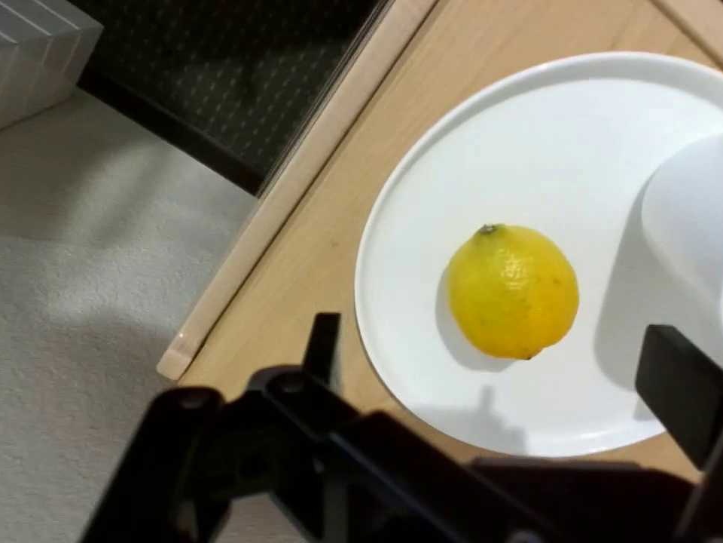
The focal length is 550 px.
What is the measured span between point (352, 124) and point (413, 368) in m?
0.16

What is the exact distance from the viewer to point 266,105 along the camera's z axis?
1037mm

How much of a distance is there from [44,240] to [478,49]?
533mm

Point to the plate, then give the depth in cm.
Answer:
(562, 136), 29.0 cm

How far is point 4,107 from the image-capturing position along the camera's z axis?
2.283ft

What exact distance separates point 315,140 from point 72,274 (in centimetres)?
40.0

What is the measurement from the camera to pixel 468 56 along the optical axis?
0.28m

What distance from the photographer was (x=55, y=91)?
0.82 m

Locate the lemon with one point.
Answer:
(515, 294)

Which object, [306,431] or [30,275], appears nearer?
[306,431]

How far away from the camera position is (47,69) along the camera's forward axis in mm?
746

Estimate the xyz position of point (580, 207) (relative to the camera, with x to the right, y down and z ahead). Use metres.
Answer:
(0.125, -0.036, 0.307)

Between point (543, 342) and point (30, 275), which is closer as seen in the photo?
point (543, 342)

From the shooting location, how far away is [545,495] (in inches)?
3.39

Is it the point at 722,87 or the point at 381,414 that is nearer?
the point at 381,414

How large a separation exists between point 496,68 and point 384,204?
9.2cm

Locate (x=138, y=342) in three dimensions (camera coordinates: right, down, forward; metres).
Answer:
(-0.229, 0.074, 0.586)

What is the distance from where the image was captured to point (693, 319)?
0.33 m

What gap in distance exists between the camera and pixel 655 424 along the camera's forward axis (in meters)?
0.37
